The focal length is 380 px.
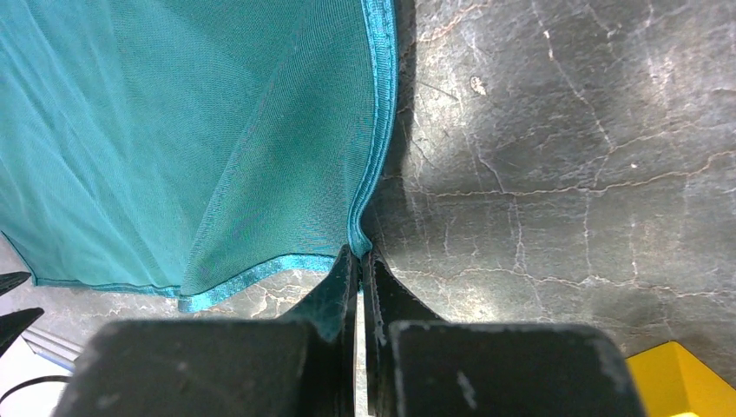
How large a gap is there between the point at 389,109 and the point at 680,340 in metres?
0.112

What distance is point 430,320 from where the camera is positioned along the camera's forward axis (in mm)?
79

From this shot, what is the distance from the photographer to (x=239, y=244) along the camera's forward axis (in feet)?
0.631

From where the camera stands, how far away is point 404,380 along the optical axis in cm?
3.1

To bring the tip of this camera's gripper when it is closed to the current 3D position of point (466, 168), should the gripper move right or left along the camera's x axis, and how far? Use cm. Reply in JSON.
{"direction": "right", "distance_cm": 3.3}

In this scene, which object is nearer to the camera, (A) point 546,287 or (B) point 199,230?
(A) point 546,287

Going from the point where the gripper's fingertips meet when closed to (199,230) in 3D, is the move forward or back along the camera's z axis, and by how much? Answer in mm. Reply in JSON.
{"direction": "forward", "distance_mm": 55}

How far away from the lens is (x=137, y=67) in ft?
0.556

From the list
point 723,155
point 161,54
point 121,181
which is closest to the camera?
point 723,155

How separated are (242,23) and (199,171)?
8.1 cm

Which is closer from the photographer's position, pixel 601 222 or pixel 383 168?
pixel 601 222

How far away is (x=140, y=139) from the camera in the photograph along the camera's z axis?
195 mm

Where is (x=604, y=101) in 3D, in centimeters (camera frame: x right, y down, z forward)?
(6.0, -2.7, 9.3)

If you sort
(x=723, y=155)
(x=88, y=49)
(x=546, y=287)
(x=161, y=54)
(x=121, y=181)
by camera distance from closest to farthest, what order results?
(x=723, y=155), (x=546, y=287), (x=161, y=54), (x=88, y=49), (x=121, y=181)

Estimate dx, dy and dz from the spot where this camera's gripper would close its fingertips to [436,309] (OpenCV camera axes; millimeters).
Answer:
(30, 24, 2)

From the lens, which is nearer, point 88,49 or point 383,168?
point 383,168

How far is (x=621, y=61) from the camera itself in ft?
0.289

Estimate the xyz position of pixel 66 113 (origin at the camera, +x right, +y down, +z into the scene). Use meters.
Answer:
(-0.174, -0.056, 0.216)

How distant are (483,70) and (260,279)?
15.0 cm

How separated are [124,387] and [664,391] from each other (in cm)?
13.0

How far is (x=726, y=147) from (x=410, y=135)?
0.079m

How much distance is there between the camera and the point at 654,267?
10.5 centimetres

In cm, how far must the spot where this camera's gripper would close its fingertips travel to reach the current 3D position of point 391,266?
1.3

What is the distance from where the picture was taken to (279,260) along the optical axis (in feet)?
0.598

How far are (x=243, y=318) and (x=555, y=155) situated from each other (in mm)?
195

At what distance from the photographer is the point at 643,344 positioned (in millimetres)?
117

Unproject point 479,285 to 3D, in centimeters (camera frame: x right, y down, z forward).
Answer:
(4.1, 2.7, 13.6)
